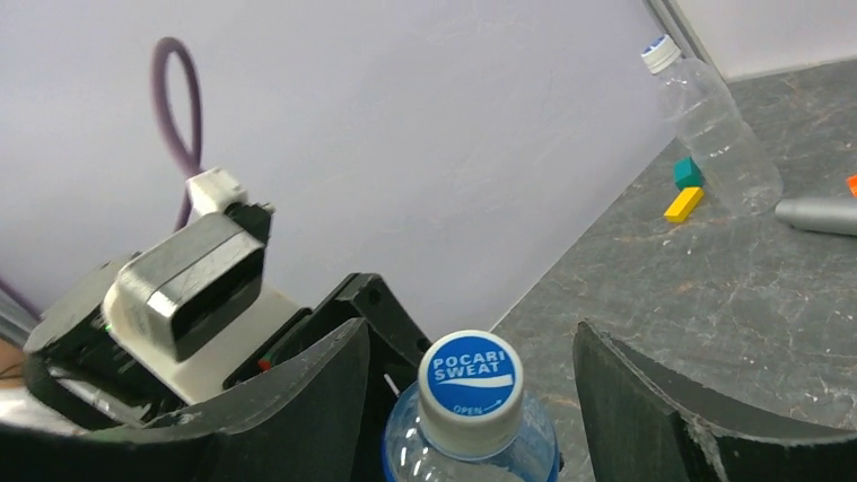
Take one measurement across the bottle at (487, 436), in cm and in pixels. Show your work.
True span ≈ 5.9 cm
Edge pixels: (384, 436), (554, 436)
Apparent span = 554 - 384 = 170 px
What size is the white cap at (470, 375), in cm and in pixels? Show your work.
True span ≈ 3.6 cm
Edge pixels: (470, 330), (470, 459)
Apparent span = 459 - 330 = 129 px
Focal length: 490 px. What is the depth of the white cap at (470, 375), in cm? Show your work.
Distance from the camera = focal length * true span / apparent span = 490 * 3.6 / 129 = 13.7 cm
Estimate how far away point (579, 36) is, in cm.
78.3
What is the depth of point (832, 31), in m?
0.616
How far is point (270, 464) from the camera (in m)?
0.077
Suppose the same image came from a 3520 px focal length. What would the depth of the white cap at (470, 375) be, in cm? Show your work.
Distance from the camera = focal length * true span / apparent span = 3520 * 3.6 / 129 = 98.2 cm
